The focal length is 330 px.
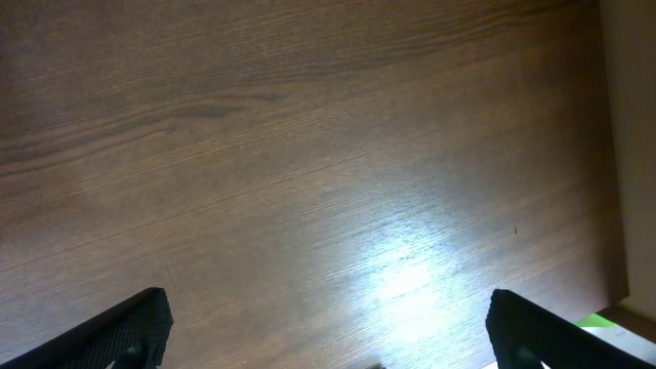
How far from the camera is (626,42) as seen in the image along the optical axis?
379 mm

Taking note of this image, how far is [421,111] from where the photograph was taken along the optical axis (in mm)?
346

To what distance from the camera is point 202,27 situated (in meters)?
0.29

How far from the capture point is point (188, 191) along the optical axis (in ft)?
0.99

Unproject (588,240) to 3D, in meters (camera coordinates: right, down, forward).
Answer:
(0.346, 0.075, 0.432)

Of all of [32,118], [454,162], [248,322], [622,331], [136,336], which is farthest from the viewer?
[622,331]

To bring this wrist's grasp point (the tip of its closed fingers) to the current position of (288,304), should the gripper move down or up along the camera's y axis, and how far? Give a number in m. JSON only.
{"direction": "down", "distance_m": 0.090}

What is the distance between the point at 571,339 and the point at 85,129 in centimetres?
33.5

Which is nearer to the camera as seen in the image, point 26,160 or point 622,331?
point 26,160

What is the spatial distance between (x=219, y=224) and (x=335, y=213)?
0.11 meters

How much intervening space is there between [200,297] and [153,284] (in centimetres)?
4.4

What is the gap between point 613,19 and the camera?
382 millimetres

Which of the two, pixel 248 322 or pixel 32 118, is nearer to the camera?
pixel 32 118

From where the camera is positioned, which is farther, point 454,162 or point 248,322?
point 454,162

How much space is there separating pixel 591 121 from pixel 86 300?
0.58m

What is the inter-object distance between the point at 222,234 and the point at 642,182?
50.4 cm

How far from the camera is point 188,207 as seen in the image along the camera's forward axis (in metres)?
0.30

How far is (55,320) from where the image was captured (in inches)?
11.49

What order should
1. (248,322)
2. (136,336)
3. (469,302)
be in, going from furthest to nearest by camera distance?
1. (469,302)
2. (248,322)
3. (136,336)

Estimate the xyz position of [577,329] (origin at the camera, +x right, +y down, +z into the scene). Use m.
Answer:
(0.052, 0.030, 0.068)

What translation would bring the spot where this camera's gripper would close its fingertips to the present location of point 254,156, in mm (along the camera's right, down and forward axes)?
(-66, -60, 217)

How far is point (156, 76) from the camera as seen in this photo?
28.3cm

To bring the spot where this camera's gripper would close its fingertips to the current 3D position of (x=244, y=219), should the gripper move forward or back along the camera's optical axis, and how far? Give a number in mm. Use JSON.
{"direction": "forward", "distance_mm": 223}

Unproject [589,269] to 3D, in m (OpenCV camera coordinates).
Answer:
(0.353, 0.115, 0.439)

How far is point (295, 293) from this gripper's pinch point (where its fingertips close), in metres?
0.26

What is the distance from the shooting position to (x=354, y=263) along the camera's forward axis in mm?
352

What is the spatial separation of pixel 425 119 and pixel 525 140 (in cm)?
13.3
